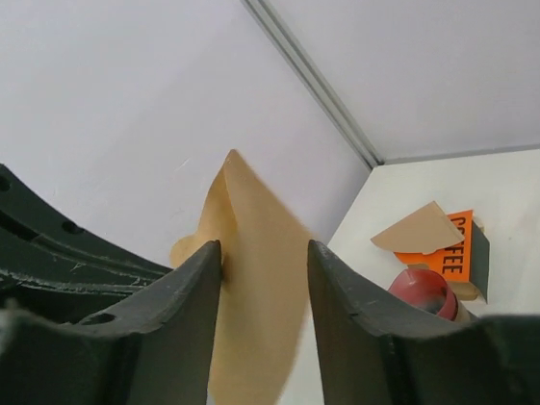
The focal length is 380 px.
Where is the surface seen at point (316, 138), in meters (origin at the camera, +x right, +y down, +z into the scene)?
(0.101, -0.141, 0.828)

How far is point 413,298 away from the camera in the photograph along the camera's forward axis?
44.6 centimetres

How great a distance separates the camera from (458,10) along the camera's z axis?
0.533m

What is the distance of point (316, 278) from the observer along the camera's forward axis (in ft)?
0.392

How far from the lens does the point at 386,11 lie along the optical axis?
595 millimetres

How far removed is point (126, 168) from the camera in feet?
2.008

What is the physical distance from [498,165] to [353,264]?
29.6 cm

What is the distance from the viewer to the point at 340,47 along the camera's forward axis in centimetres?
70.5

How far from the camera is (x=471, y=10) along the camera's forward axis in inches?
20.59

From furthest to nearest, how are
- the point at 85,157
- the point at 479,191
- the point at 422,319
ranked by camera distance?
the point at 479,191, the point at 85,157, the point at 422,319

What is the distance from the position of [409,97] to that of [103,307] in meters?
0.686

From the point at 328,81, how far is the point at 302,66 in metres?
0.062

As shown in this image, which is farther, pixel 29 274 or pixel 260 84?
pixel 260 84

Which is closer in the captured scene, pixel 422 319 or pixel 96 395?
pixel 96 395

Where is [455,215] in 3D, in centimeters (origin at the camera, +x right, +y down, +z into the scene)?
(27.0, 1.8, 54.8)

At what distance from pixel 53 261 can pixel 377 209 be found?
688 millimetres

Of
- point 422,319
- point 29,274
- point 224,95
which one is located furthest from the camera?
point 224,95

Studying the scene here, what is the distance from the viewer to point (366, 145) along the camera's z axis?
878mm

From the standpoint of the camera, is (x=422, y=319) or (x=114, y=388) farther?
(x=422, y=319)

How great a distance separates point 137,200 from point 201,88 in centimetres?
23.4

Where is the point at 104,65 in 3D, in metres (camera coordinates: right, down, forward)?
(-0.262, -0.216, 0.590)

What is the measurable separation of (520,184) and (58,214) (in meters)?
0.635

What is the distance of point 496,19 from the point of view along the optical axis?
51.4cm
